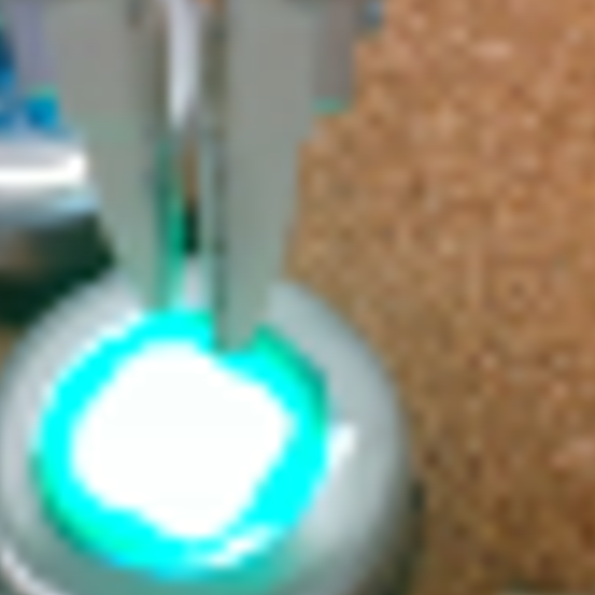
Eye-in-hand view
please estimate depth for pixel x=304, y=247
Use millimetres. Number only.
280

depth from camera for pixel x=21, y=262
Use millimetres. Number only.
252

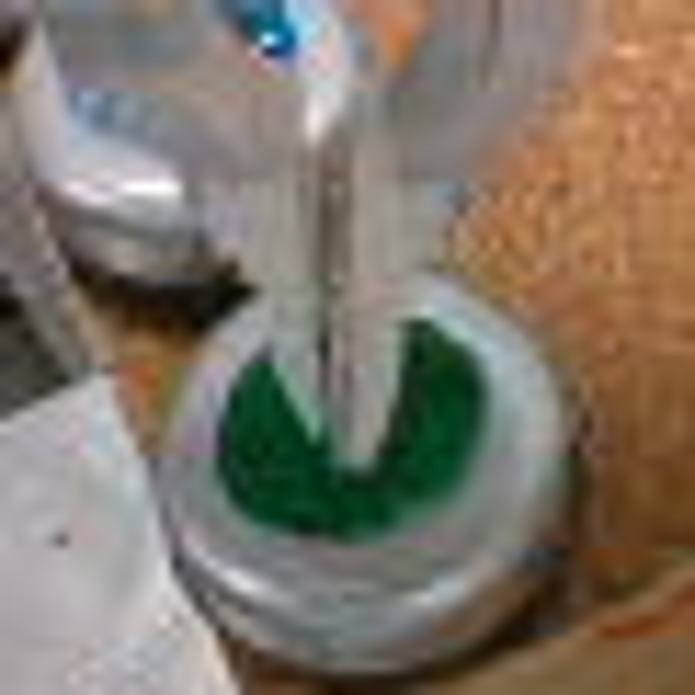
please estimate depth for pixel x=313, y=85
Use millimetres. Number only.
216

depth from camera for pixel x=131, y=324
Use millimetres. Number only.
240

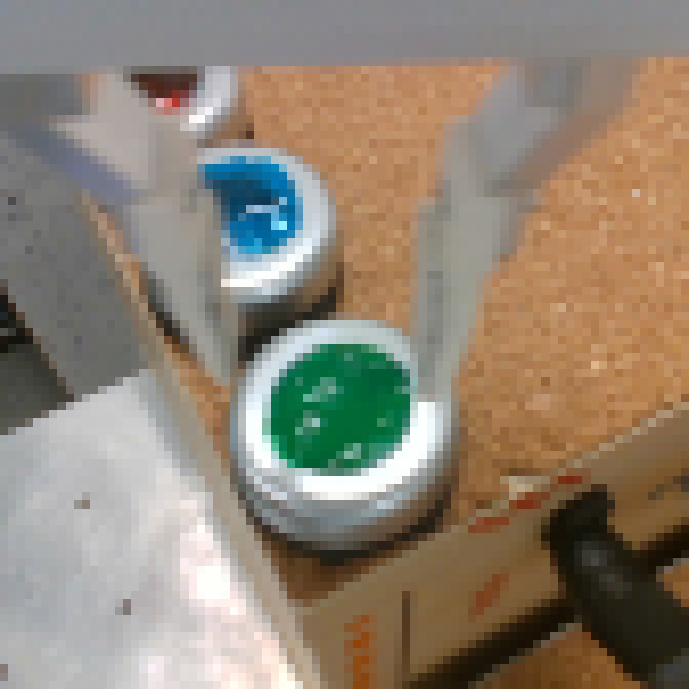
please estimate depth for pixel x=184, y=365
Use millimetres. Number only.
294

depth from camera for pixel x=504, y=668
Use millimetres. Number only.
465

